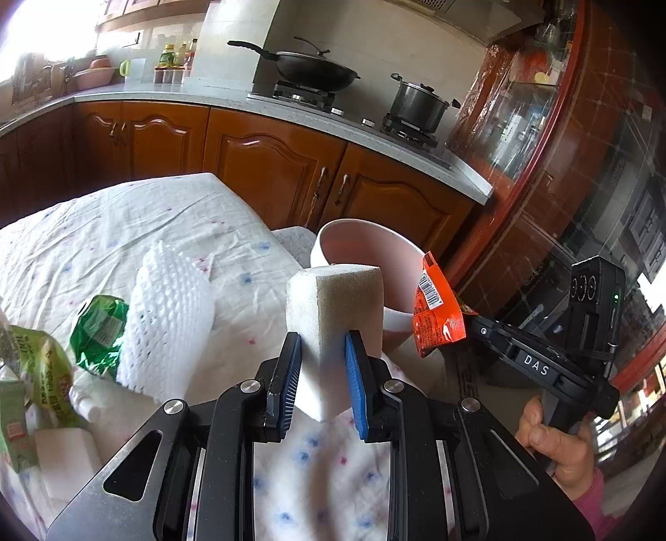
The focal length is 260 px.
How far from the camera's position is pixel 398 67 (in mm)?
879

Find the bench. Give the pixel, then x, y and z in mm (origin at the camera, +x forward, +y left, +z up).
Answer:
(187, 225), at (312, 179, 65)

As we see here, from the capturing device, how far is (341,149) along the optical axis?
0.691 metres

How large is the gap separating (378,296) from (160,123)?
0.996 metres

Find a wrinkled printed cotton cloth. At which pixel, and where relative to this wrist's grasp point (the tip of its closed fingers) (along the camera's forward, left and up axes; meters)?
[125, 233], offset (0.136, 0.258, 0.087)

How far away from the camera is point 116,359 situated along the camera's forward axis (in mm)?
134

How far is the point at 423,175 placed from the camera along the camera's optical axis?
69.1 centimetres

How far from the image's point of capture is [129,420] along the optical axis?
0.133 metres

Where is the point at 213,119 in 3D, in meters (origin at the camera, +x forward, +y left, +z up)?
(0.669, 0.344, 0.495)

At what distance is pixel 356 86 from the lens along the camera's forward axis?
0.978 m

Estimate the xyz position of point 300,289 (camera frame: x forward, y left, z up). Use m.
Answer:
(0.115, 0.009, -0.007)

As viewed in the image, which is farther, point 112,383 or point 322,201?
point 322,201

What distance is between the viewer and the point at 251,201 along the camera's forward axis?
85.4 centimetres

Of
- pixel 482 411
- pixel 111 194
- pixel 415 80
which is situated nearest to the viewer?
pixel 482 411

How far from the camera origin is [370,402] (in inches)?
2.70

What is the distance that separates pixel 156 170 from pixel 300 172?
597mm

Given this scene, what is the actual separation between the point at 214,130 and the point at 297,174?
0.323 meters

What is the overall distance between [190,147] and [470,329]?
0.938m

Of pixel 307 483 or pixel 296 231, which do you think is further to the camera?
pixel 296 231
